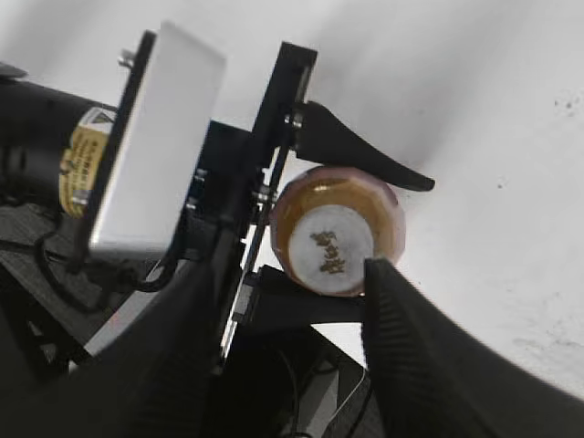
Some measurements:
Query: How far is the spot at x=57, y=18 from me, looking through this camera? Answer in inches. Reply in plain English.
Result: The depth of the spot at x=57, y=18 is 15.4 inches.
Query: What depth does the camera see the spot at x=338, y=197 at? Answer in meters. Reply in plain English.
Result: Relative to the camera, the spot at x=338, y=197 sits at a depth of 0.184 meters.
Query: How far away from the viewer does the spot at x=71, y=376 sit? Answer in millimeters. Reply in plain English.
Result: From the lens, the spot at x=71, y=376 is about 71 millimeters away.
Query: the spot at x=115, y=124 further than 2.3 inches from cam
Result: yes
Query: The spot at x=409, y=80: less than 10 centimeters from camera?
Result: no
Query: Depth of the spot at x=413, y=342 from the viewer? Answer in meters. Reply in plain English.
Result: From the viewpoint of this photo, the spot at x=413, y=342 is 0.081 meters away.
